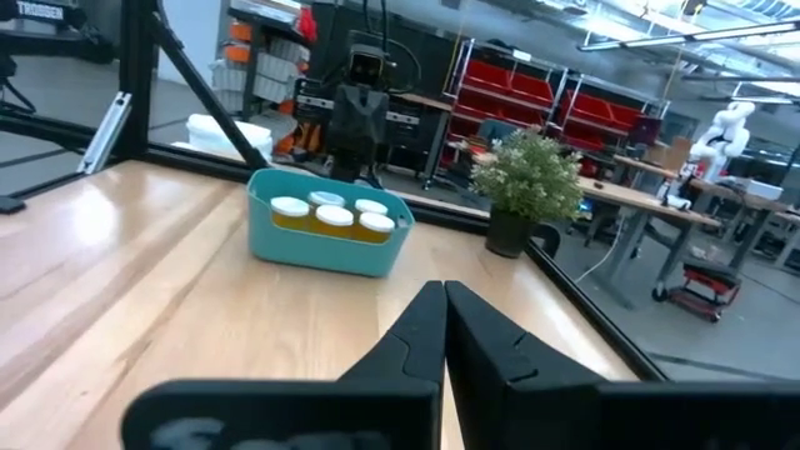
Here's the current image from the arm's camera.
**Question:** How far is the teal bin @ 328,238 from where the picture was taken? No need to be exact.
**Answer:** approximately 47 cm

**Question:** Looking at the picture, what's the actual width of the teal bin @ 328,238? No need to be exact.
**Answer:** approximately 18 cm

